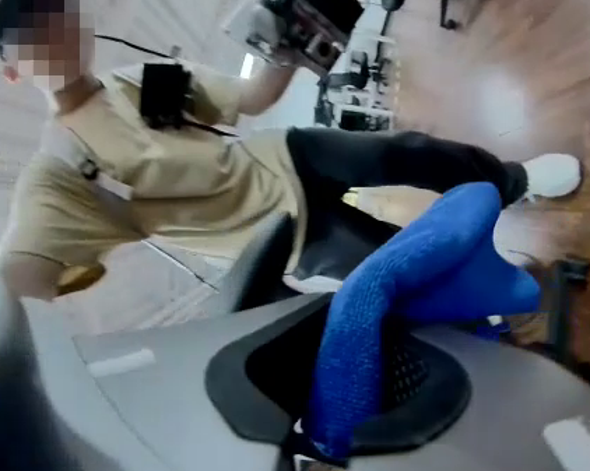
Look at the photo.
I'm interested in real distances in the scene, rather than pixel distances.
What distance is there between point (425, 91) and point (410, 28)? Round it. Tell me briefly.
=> That's roughly 1.13 meters.
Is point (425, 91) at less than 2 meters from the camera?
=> Yes
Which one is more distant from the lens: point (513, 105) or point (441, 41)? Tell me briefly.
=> Point (441, 41) is the more distant one.
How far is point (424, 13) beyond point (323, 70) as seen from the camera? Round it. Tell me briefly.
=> Point (424, 13) is 0.72 meters farther back.
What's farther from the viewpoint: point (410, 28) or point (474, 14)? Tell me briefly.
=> That's point (410, 28).
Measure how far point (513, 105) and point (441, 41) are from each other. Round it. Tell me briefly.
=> roughly 0.95 meters
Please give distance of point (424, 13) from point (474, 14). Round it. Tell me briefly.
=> Roughly 1.04 meters in a straight line.
